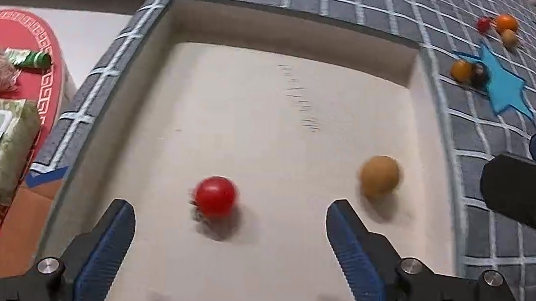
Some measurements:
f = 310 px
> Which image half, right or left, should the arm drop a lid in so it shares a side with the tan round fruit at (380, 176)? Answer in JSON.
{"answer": "right"}
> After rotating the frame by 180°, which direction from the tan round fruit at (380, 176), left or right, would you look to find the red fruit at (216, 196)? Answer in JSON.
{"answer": "right"}
